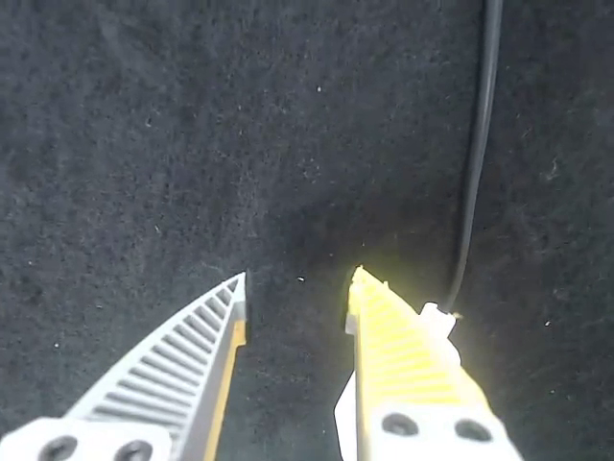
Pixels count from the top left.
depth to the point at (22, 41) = 120 mm
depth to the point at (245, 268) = 142 mm
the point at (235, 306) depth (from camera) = 110 mm
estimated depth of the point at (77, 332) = 148 mm
